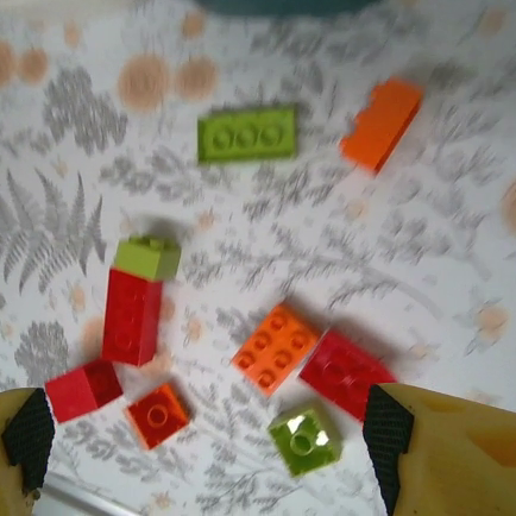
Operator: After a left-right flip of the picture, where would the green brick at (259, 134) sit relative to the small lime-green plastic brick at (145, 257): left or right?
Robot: left
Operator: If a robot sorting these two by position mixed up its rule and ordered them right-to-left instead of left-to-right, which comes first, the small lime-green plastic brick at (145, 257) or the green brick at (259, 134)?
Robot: the green brick
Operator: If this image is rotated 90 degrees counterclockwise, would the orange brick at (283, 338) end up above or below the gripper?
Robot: above
